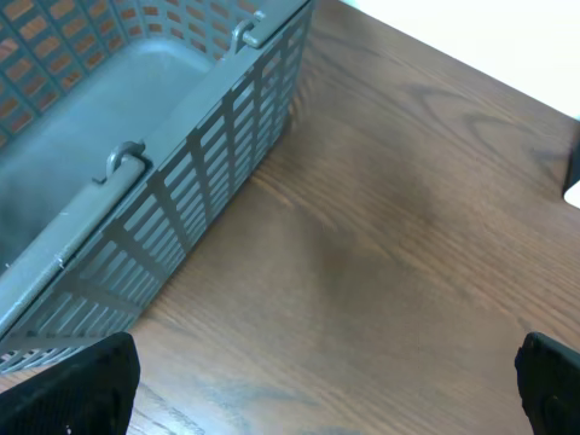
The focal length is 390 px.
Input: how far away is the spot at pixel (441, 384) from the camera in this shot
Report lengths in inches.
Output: Its depth is about 16.5 in.
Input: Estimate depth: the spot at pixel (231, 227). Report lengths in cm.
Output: Maybe 47.2 cm.
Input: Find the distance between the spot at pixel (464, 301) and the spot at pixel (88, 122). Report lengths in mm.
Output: Approximately 497 mm.
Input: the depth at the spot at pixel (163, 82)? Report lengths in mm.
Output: Somewhere near 515 mm.
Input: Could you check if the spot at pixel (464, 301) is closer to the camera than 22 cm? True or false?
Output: False
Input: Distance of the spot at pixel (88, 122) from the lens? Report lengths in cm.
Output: About 48.6 cm from the camera.
